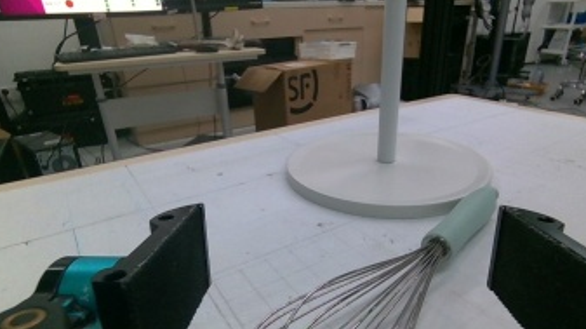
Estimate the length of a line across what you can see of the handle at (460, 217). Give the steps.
Physical size: about 2.2 cm
Edges: (452, 209), (474, 232)
Apparent size = sqrt((474 - 452)^2 + (232 - 209)^2) = 32 px
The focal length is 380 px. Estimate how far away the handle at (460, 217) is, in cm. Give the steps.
Distance = focal length * physical size / apparent size = 380 * 2.2 / 32 = 26.1 cm
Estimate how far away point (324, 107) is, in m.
2.073
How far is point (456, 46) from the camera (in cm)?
347.9
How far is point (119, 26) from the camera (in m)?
2.207
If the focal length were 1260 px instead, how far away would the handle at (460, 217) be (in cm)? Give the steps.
Distance = focal length * physical size / apparent size = 1260 * 2.2 / 32 = 86.6 cm
